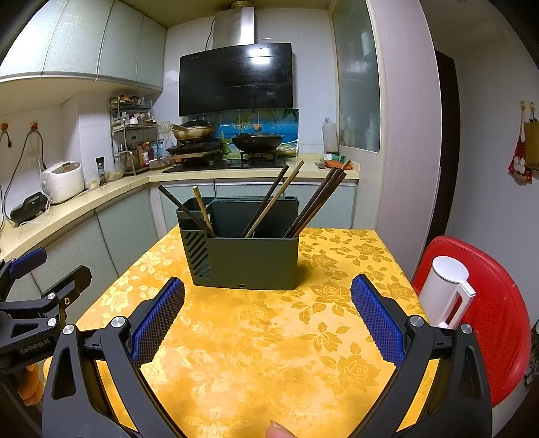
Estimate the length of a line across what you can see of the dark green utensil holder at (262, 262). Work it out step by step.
True size ≈ 17.4 cm
Opposite edges: (237, 197), (237, 288)
Size in pixels = 288 - 197 = 91 px
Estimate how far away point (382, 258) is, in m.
0.45
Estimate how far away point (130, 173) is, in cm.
116.1
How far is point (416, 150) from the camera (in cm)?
64.3
